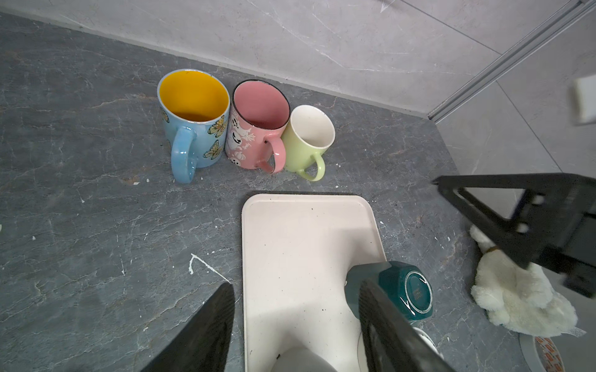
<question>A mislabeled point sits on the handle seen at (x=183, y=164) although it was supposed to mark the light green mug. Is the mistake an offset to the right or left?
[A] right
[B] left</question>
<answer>B</answer>
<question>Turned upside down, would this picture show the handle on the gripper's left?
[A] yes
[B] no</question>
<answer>B</answer>
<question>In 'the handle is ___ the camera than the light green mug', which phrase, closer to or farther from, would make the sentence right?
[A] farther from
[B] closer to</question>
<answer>B</answer>
